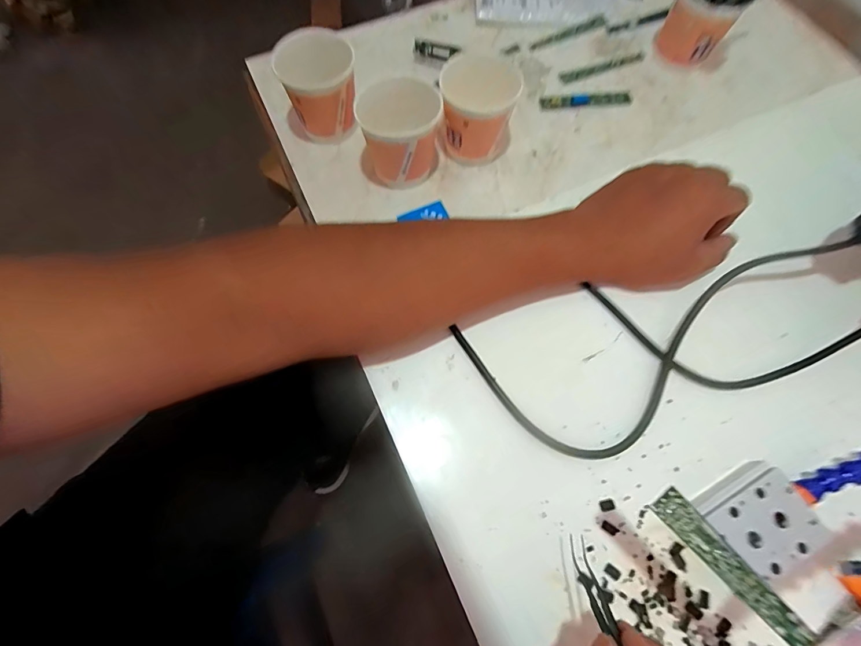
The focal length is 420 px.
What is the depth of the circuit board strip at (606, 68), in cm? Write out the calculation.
Edge pixels: (559, 79), (644, 56)
True size ≈ 9.6 cm
Size in the image = √((644 − 559)² + (79 − 56)²) = 88 px
Distance from the camera = focal length × true size / size in the image = 420 × 9.6 / 88 = 45.8 cm
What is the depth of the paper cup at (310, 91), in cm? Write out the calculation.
Edge pixels: (315, 27), (316, 141)
True size ≈ 10.7 cm
Size in the image = √((316 − 315)² + (141 − 27)²) = 114 px
Distance from the camera = focal length × true size / size in the image = 420 × 10.7 / 114 = 39.4 cm
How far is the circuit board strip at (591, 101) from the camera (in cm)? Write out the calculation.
Edge pixels: (539, 103), (631, 97)
True size ≈ 9.6 cm
Size in the image = √((631 − 539)² + (103 − 97)²) = 92 px
Distance from the camera = focal length × true size / size in the image = 420 × 9.6 / 92 = 43.8 cm
